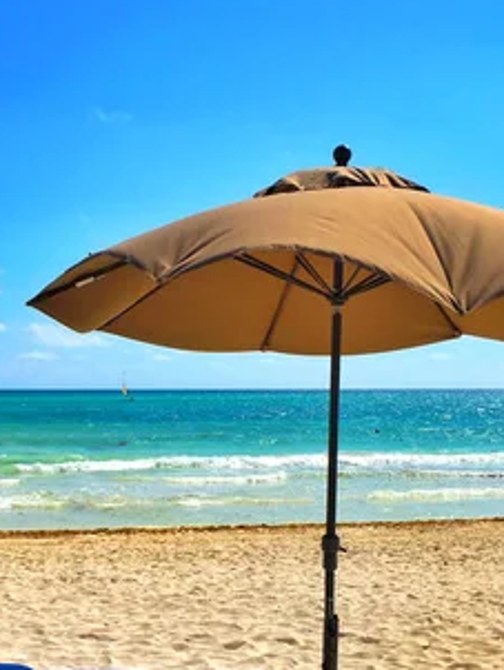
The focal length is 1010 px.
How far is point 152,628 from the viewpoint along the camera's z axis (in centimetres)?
729

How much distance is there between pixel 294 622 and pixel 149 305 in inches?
132

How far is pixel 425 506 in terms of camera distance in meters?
20.0

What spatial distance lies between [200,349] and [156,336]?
0.38 meters

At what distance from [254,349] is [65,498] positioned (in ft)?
52.5

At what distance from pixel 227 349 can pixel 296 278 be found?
99 centimetres

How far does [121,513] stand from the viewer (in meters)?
18.6

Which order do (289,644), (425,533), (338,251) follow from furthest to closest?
(425,533) → (289,644) → (338,251)

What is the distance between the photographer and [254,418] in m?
67.4

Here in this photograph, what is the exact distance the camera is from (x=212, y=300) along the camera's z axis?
5.35 metres

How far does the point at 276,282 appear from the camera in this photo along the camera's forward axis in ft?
17.7

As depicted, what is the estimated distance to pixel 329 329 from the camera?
5.81 meters

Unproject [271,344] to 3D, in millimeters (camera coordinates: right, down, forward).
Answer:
(111, 62, 5846)

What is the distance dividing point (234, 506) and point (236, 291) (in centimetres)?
1505

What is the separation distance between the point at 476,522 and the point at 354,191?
13664 millimetres

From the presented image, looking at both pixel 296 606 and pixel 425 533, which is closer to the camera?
pixel 296 606

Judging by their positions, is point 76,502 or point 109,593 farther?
point 76,502

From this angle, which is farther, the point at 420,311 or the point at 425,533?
the point at 425,533

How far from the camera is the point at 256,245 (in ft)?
10.5

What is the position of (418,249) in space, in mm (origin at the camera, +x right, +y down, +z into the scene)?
(531, -269, 3347)

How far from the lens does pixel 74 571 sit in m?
10.5

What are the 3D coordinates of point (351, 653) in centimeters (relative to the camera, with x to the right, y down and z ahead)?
(67, 214, 667)

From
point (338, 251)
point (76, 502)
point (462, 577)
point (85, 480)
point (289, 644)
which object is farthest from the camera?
point (85, 480)
